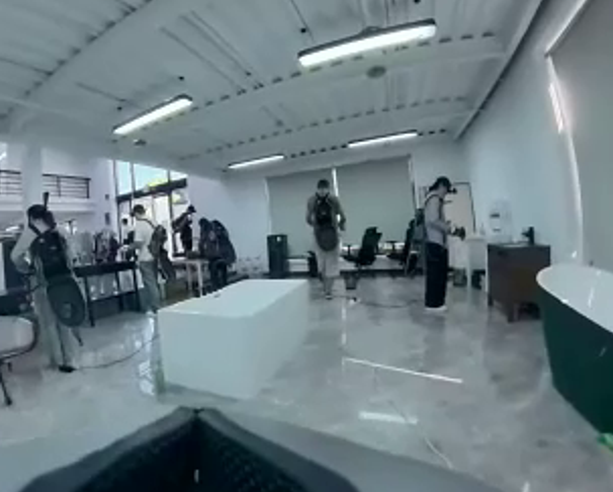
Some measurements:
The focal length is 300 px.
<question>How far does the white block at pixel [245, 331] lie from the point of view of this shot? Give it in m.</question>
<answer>about 1.78 metres</answer>
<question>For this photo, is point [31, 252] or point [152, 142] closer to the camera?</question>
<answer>point [31, 252]</answer>
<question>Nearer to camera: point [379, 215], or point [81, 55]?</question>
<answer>point [81, 55]</answer>
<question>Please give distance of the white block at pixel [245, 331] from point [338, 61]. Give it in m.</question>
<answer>about 3.12 metres</answer>
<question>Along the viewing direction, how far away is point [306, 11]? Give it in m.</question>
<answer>about 2.34 metres</answer>
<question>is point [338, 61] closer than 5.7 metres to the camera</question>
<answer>yes</answer>
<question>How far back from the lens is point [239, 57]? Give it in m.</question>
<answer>about 2.87 metres</answer>
